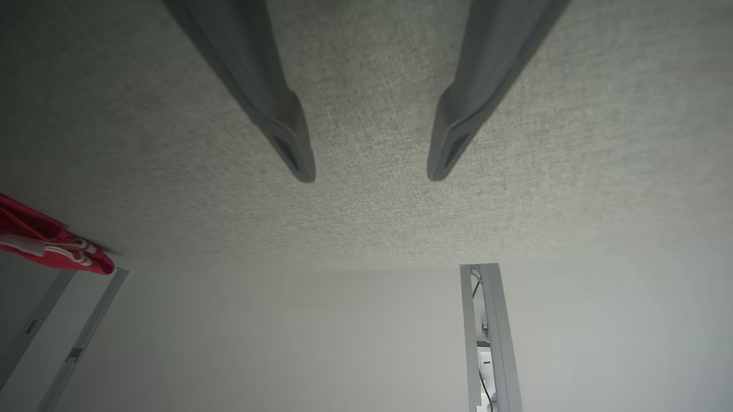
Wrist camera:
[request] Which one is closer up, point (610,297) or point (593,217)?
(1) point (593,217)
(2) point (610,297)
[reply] (1)
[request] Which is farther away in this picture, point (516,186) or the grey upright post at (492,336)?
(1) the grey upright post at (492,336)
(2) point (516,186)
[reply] (1)
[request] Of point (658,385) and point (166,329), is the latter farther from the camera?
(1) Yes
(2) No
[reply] (1)
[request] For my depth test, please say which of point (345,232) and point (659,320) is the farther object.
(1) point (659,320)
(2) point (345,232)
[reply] (1)
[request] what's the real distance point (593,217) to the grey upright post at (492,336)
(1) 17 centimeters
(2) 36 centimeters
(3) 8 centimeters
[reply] (2)
